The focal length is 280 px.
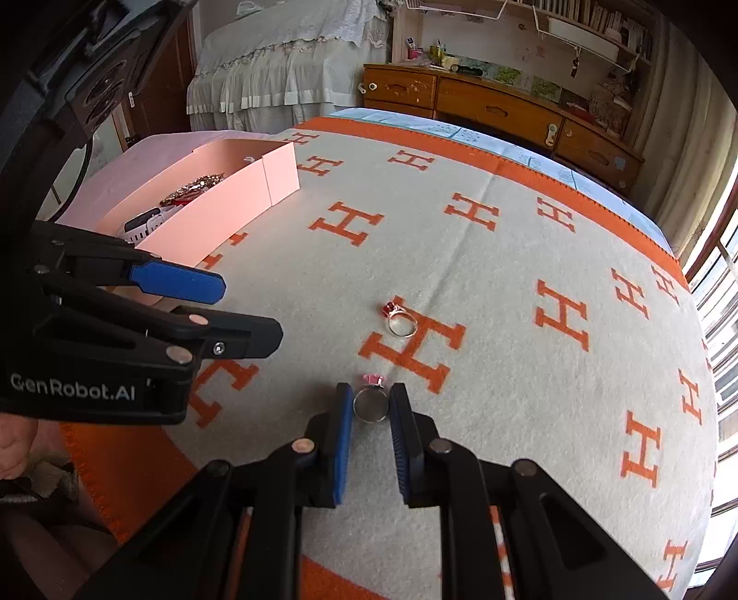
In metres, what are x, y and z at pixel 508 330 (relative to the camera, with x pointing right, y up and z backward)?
(0.083, -0.007, -0.154)

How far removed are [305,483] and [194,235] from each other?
183 millimetres

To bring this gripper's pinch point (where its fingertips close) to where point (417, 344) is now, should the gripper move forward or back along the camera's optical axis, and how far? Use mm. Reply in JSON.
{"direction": "forward", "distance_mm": 19}

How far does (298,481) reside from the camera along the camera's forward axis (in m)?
0.07

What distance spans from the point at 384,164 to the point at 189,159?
0.22 metres

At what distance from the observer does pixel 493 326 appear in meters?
0.15

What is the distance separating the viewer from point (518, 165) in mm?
310

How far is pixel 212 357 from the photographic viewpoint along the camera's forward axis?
0.09 metres

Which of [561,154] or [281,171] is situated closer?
[281,171]

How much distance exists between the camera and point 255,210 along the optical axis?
212 mm

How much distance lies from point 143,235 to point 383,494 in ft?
0.80

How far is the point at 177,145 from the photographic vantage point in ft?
2.56

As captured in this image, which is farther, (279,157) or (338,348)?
(279,157)

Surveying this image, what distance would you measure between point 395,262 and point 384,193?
94 mm

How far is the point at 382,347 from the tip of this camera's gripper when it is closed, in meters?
0.03

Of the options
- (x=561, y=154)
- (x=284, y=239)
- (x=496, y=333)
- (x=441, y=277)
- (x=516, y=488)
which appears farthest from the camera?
(x=561, y=154)

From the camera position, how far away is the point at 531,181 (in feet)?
0.93

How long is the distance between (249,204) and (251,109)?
1533mm

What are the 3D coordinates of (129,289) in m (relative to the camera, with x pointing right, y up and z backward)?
(-0.170, 0.020, -0.145)

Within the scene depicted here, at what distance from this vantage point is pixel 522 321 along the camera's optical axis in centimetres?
15.7

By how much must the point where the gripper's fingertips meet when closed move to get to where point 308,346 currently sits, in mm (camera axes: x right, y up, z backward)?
(-34, 21, -17)

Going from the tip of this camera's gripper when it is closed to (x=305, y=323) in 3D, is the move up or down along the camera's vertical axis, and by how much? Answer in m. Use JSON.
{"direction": "up", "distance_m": 0.034}

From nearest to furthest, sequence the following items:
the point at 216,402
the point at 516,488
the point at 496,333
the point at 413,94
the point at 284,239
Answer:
the point at 516,488
the point at 216,402
the point at 496,333
the point at 284,239
the point at 413,94

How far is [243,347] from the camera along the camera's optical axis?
0.10m

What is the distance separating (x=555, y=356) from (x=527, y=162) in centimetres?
34.8

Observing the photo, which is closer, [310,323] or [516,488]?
[516,488]

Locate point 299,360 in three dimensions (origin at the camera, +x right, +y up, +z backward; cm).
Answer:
(-3.7, -2.2, -14.2)
